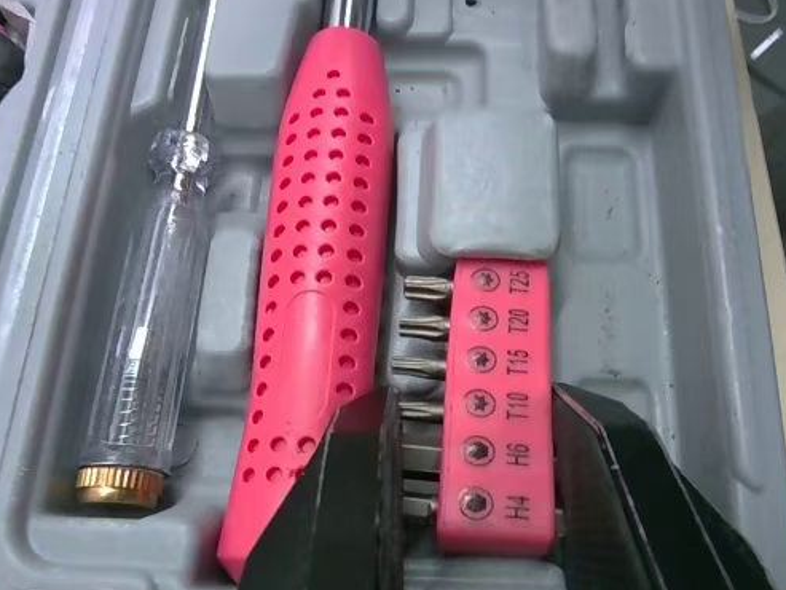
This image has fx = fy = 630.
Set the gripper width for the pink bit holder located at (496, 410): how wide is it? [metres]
approximately 0.016 m
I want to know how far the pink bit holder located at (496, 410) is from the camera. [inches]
approximately 3.7 in
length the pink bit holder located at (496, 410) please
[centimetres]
approximately 4.7 cm
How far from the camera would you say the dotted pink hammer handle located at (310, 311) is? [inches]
approximately 3.9 in
